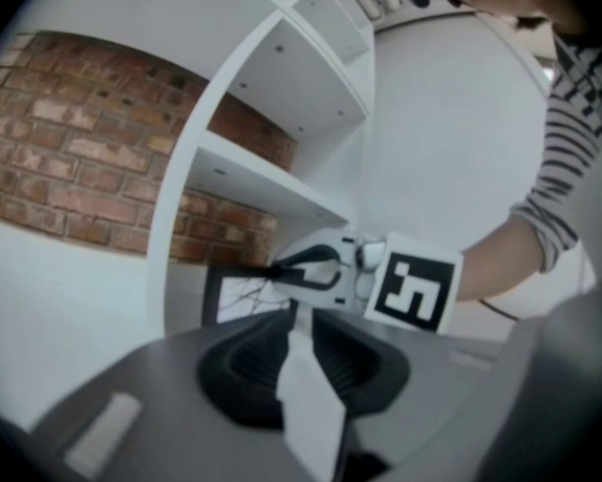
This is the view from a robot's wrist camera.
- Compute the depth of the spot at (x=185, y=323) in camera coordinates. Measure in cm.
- 29.3 cm.
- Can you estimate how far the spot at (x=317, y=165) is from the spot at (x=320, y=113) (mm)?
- 123 mm.
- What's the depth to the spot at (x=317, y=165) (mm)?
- 358 mm.
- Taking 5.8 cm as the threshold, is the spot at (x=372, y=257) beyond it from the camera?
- Yes.
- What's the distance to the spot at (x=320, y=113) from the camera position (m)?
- 0.300 m.
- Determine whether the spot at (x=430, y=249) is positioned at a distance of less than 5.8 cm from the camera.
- No.
